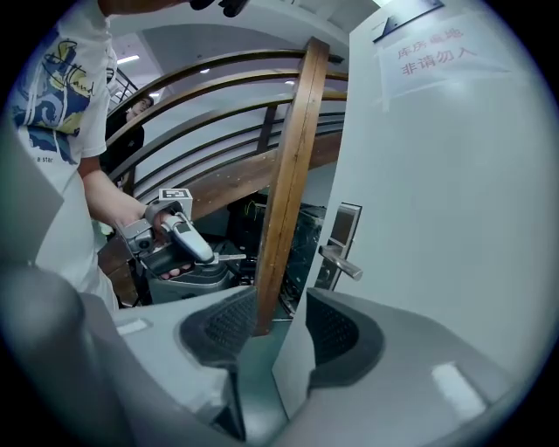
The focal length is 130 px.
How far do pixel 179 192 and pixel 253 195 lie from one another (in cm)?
90.7

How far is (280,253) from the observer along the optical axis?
728 millimetres

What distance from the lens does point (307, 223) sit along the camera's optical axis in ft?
3.62

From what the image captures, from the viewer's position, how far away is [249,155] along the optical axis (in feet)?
5.94

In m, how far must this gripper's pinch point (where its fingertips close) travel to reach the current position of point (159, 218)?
0.21

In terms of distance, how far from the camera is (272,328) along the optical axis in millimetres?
992

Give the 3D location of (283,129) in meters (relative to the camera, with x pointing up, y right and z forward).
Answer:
(0.529, 0.019, 0.658)

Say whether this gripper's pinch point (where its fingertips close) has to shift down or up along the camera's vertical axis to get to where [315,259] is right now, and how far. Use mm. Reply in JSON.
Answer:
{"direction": "down", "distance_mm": 69}

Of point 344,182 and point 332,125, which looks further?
point 332,125

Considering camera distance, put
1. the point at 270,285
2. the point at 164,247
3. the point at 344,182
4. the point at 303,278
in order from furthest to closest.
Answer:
the point at 303,278
the point at 270,285
the point at 344,182
the point at 164,247

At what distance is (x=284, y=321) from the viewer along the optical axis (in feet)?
3.48

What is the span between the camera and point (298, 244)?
1199 millimetres

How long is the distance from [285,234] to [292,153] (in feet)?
1.38

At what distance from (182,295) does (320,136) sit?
1.26 meters

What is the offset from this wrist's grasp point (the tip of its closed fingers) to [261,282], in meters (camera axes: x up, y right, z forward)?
(-0.302, -0.103, 0.633)

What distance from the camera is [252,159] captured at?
677 millimetres

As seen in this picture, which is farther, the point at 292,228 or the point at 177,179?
the point at 177,179

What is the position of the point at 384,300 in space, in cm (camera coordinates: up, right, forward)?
(-13.9, 18.6, 17.8)

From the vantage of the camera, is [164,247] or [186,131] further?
[186,131]

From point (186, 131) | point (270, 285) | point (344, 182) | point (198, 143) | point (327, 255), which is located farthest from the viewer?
point (198, 143)

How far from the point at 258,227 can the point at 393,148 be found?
44.73 inches

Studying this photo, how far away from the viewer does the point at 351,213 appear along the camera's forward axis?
0.29 meters

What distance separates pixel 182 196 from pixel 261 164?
563 mm

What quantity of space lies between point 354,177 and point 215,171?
64.7 centimetres

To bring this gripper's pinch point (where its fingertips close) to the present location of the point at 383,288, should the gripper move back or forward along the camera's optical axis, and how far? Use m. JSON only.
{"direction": "forward", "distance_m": 0.082}

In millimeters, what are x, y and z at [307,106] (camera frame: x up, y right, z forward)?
(618, 147, 556)

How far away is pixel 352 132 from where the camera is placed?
0.30m
